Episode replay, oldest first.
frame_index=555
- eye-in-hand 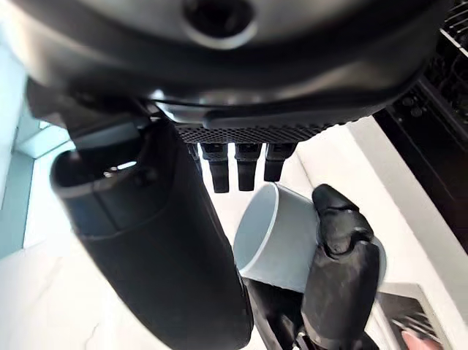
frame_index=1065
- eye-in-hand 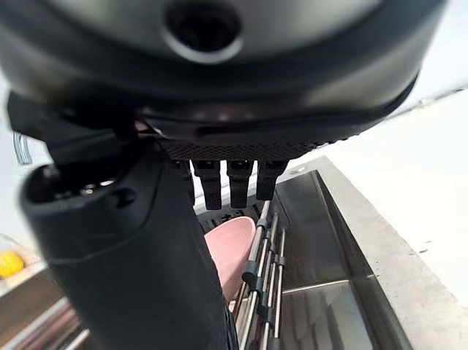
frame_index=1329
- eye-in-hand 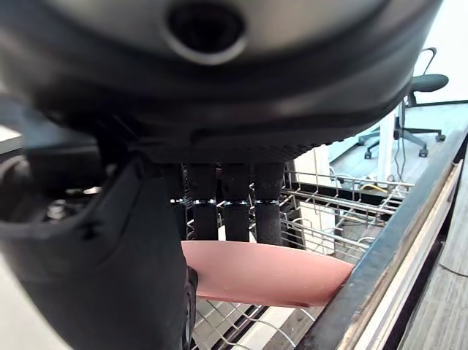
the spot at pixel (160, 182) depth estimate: 6 centimetres.
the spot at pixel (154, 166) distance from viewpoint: 6 centimetres.
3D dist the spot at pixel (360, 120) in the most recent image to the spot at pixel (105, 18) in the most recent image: 6 centimetres.
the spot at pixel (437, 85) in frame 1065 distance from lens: 41 centimetres.
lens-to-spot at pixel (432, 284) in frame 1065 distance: 9 centimetres.
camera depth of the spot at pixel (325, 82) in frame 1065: 5 centimetres.
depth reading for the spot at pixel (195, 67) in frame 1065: 5 centimetres.
